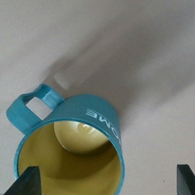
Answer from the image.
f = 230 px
- the cup at pixel column 72, row 170 from gripper fingertips (cm): 8
